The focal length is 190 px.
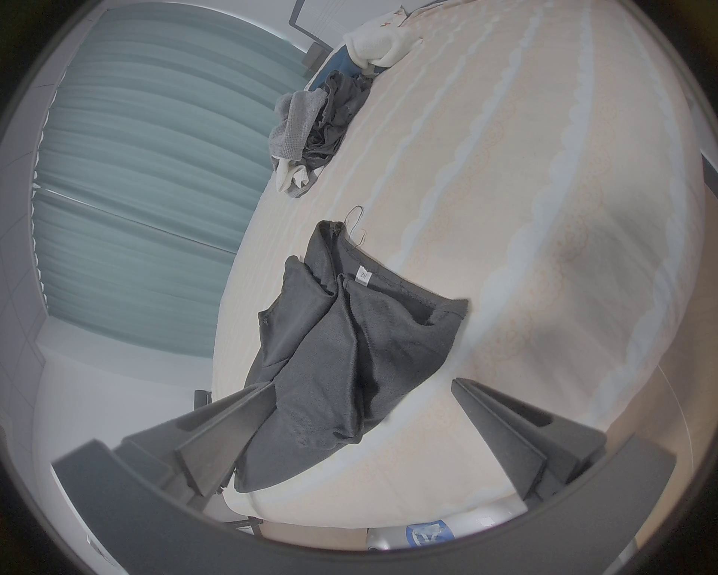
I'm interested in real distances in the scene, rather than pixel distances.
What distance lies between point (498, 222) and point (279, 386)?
0.908 ft

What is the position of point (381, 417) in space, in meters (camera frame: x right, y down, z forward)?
(0.016, 0.087, 0.116)

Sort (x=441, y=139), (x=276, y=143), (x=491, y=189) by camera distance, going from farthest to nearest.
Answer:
1. (x=276, y=143)
2. (x=441, y=139)
3. (x=491, y=189)

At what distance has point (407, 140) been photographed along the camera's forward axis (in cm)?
17.1

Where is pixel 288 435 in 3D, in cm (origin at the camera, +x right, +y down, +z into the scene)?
(-7.9, 16.6, 18.0)

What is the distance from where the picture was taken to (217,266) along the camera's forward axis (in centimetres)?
154.1

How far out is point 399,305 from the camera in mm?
121

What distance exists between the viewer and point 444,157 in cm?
13.3

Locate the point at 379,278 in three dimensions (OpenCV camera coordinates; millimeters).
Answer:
(17, -7, 156)

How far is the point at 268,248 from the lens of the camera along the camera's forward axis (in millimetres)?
469

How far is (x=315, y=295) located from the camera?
0.605ft

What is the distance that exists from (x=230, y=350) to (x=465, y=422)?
0.743 meters

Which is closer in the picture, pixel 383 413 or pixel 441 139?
pixel 383 413

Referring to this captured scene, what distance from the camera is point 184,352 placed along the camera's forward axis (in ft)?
6.111

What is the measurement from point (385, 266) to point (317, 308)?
74mm

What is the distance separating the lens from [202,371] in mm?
1928

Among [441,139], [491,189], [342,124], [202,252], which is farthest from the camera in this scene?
[202,252]

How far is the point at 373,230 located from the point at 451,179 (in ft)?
0.265

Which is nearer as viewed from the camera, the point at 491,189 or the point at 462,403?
the point at 462,403

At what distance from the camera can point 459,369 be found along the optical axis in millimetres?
93

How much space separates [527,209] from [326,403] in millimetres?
193

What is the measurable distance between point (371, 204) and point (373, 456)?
0.723ft

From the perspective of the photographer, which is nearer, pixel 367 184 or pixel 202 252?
pixel 367 184
